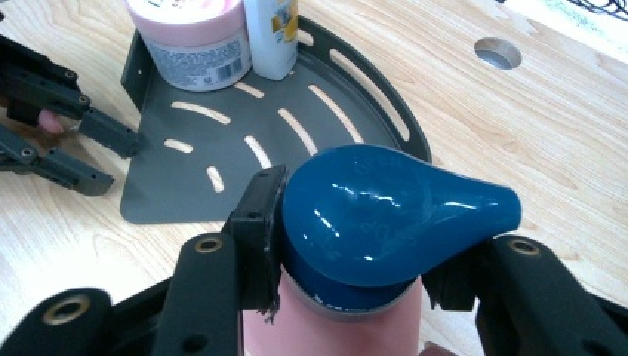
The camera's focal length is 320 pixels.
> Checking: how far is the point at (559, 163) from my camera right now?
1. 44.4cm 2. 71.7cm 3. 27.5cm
3.
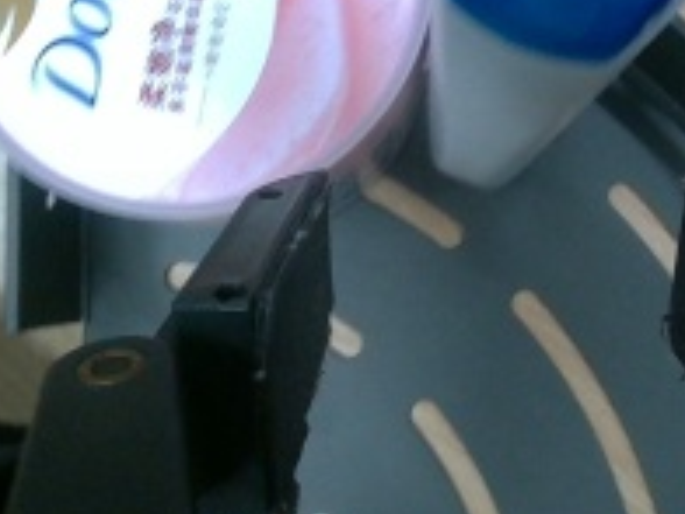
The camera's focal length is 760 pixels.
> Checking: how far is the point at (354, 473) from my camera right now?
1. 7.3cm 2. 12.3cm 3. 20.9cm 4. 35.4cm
3.
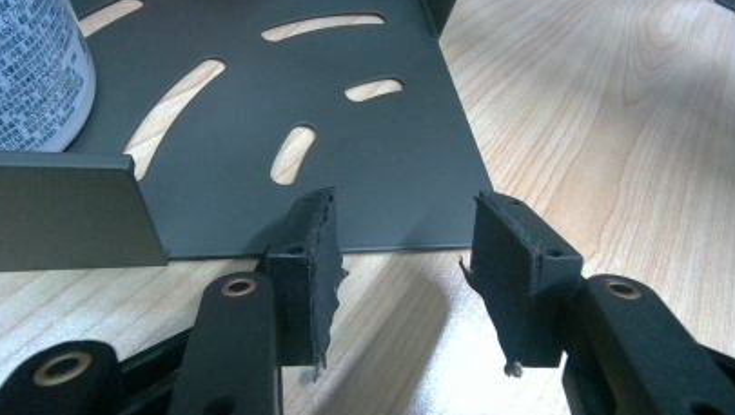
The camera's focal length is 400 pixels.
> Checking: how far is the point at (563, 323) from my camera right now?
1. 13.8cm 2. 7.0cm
2.
